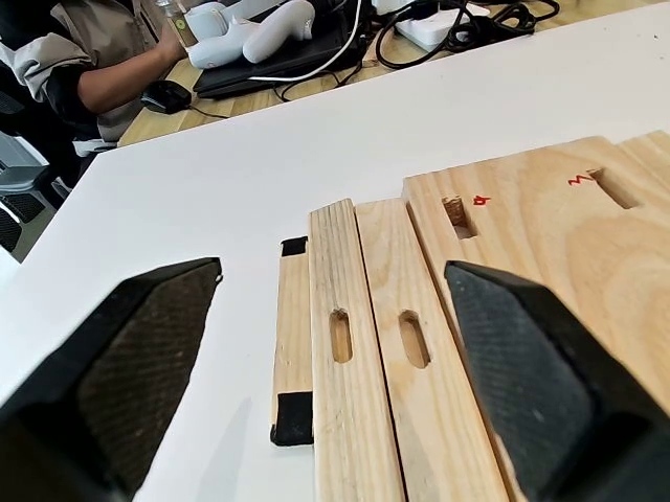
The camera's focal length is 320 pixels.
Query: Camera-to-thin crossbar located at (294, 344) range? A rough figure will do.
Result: 174 millimeters
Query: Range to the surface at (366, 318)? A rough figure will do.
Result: 170 millimeters
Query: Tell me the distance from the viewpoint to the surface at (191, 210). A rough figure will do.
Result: 310 millimeters
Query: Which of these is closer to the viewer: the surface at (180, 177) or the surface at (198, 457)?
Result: the surface at (198, 457)
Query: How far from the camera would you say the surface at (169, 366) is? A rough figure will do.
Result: 70 millimeters
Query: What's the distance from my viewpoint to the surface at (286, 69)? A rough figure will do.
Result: 467 millimeters
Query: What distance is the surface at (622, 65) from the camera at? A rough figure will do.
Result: 300 millimeters
